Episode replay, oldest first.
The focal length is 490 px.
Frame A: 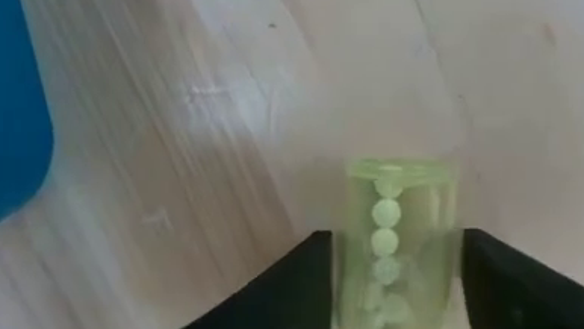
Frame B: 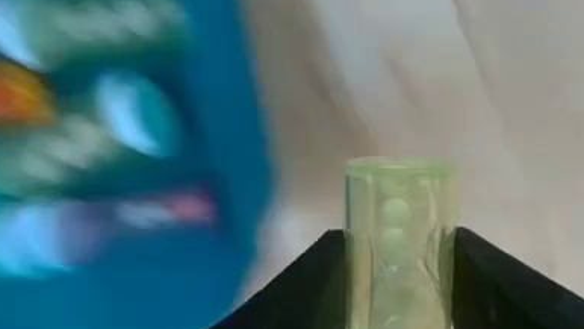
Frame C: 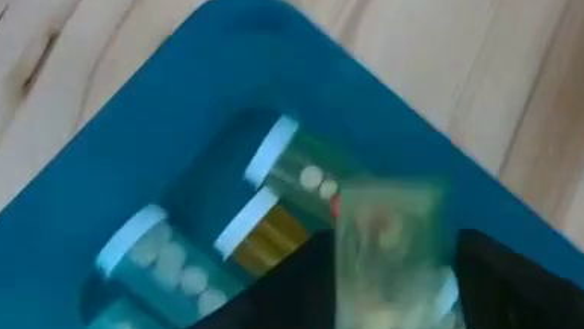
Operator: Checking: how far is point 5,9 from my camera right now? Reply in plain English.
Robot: 7.7 in from the camera.
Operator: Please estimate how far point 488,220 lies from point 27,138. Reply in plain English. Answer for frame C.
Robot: approx 6.4 in
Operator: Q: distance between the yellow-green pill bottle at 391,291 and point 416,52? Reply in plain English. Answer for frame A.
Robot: Around 2.1 in.
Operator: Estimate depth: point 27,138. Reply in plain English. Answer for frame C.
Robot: It's about 7.4 in away.
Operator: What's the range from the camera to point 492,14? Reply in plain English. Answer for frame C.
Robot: Somewhere near 7.7 in.
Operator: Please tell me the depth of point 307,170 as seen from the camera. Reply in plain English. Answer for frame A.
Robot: 4.3 in from the camera.
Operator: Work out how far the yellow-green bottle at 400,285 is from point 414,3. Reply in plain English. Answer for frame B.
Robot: I'd say 4.0 in.
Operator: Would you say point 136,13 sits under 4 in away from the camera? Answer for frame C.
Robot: no
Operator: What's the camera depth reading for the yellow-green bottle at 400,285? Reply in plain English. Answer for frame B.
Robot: Looks like 3.9 in.
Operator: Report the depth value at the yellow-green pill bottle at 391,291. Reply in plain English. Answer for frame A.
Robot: Approximately 4.2 in.
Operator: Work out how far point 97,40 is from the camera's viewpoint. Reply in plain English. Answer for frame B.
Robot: Maybe 6.5 in.
